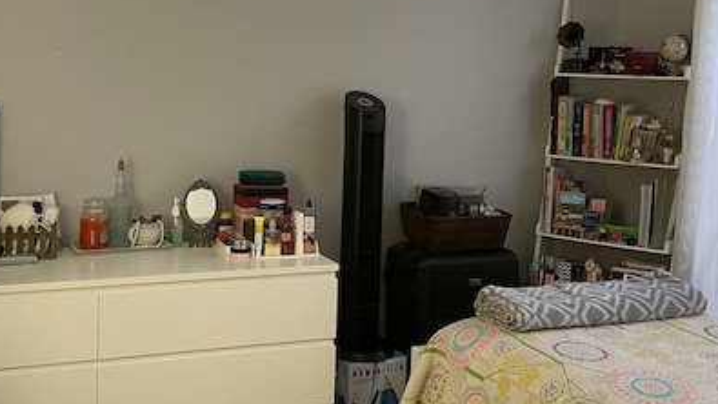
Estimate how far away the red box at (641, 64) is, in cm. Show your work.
Endpoints: (626, 62), (660, 62)
Real size ≈ 14.5 cm
Size in pixels = 660 - 626 = 34 px
Focal length ≈ 870 px
Distance from the camera = focal length × real size / size in pixels = 870 × 14.5 / 34 = 371.0 cm
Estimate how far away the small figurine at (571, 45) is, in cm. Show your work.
Endpoints: (571, 20), (573, 70)
Real size ≈ 22.7 cm
Size in pixels = √((573 - 571)² + (70 - 20)²) = 50 px
Distance from the camera = focal length × real size / size in pixels = 870 × 22.7 / 50 = 395.0 cm
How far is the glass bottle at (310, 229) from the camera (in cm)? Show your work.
Endpoints: (309, 197), (311, 254)
Real size ≈ 21.4 cm
Size in pixels = √((311 - 309)² + (254 - 197)²) = 57 px
Distance from the camera = focal length × real size / size in pixels = 870 × 21.4 / 57 = 326.6 cm
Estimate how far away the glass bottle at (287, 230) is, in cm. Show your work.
Endpoints: (287, 206), (287, 255)
Real size ≈ 18.3 cm
Size in pixels = 255 - 206 = 49 px
Distance from the camera = focal length × real size / size in pixels = 870 × 18.3 / 49 = 324.9 cm
